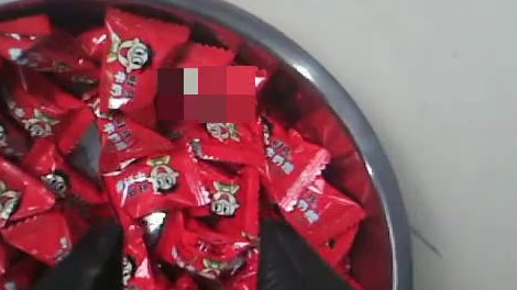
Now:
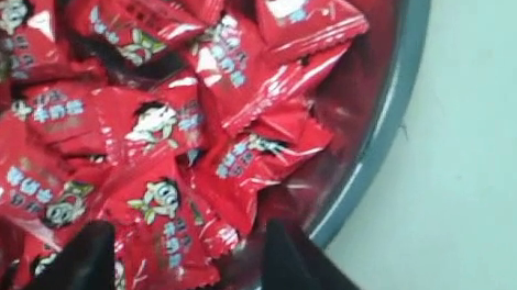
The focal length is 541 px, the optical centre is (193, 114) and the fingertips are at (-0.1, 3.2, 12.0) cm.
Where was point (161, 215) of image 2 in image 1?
out of view
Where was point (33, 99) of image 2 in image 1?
out of view
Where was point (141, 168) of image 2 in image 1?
out of view
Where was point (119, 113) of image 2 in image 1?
out of view
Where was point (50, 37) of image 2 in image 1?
[150, 279]
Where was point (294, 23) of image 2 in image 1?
[312, 222]
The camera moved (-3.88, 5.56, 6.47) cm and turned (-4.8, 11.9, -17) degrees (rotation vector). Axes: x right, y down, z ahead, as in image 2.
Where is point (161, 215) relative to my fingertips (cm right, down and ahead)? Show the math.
In image 1: out of view, so can't triangulate
Estimated depth ≈ 15.1 cm
Right of the camera = (x − centre x) × depth / focal length = (161 − 193) × 15.1 / 541 = -0.9 cm
Down from the camera = (y − centre y) × depth / focal length = (215 − 114) × 15.1 / 541 = 2.8 cm
From the fingertips = (right, down, depth) − fingertips = (-0.9, 2.8, 15.1) − (-0.1, 3.2, 12.0) = (-0.8, -0.4, 3.1) cm
Between the fingers? no
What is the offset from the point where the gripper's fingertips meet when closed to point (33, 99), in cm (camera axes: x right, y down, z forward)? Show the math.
In image 1: out of view, so can't triangulate
Estimated depth ≈ 15.7 cm
Right of the camera = (x − centre x) × depth / focal length = (33 − 193) × 15.7 / 541 = -4.6 cm
Down from the camera = (y − centre y) × depth / focal length = (99 − 114) × 15.7 / 541 = -0.4 cm
From the fingertips = (right, down, depth) − fingertips = (-4.6, -0.4, 15.7) − (-0.1, 3.2, 12.0) = (-4.5, -3.6, 3.7) cm
Between the fingers? no
